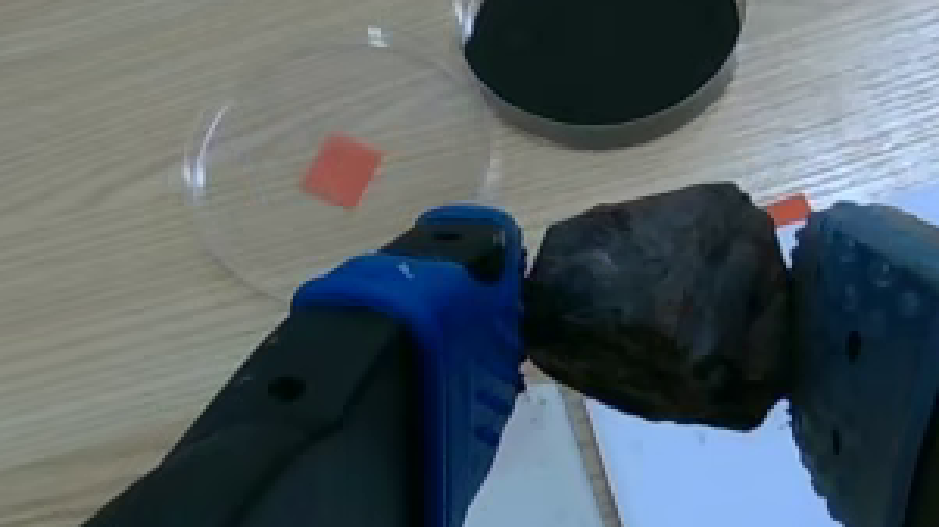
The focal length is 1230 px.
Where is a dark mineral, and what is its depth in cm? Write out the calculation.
Location: (656, 300)
Edges: (525, 307), (790, 307)
Span in pixels = 790 - 525 = 265 px
Real span ≈ 3.2 cm
Distance from the camera = focal length × real span / span in pixels = 1230 × 3.2 / 265 = 14.9 cm
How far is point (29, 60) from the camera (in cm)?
39.9
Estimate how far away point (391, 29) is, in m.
0.391
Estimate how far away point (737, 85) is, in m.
0.370
